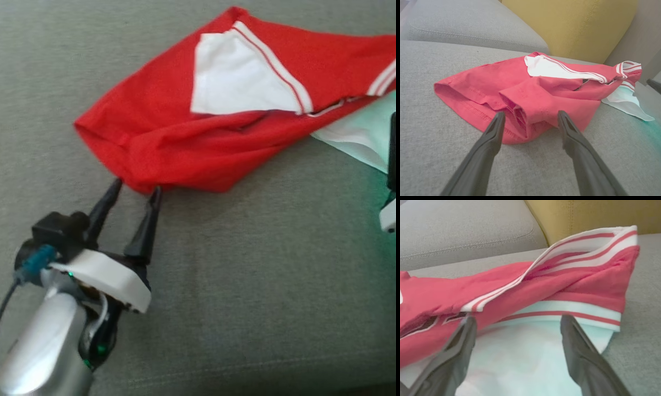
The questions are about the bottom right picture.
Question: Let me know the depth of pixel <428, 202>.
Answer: 0.756m.

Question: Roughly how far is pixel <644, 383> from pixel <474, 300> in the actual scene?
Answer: 0.129m.

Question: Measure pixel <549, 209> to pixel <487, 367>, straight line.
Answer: 0.461m.

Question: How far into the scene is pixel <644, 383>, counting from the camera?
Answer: 0.142m.

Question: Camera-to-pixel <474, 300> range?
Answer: 0.151m.

